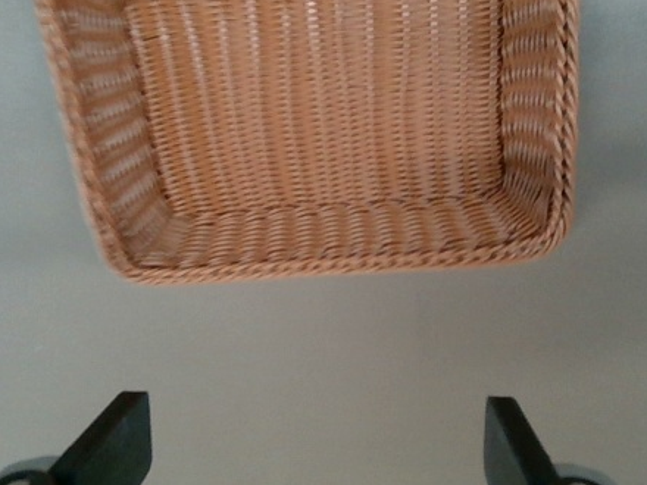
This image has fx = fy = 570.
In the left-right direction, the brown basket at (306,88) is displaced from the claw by 27 mm to the left.
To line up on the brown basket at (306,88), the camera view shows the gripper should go up.
